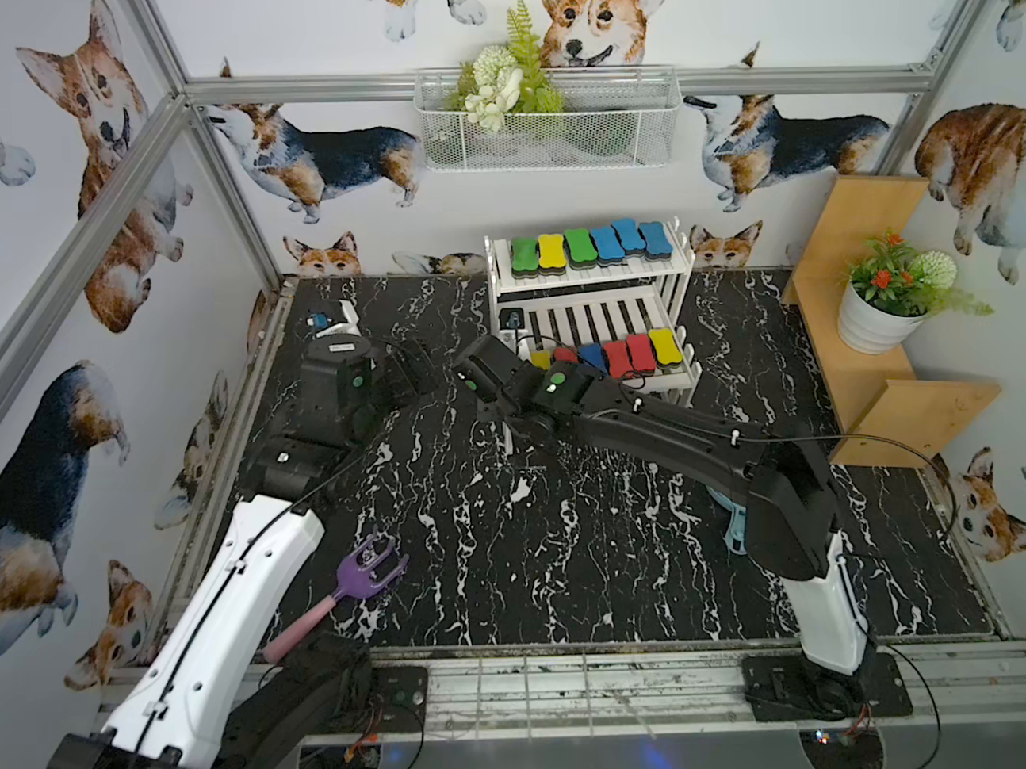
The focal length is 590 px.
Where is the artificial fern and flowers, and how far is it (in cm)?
(499, 83), 80.7 cm
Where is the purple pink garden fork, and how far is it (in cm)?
(357, 578), 85.2 cm
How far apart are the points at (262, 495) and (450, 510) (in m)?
0.46
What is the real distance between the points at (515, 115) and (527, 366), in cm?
39.6
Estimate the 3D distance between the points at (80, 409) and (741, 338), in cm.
104.4
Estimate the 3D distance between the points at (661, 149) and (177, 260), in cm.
79.6
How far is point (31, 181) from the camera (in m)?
0.66
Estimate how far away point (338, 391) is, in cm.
53.8
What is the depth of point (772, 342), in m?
1.14
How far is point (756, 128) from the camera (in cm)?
104.4
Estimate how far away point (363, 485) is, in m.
0.95
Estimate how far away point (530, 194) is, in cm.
113.6
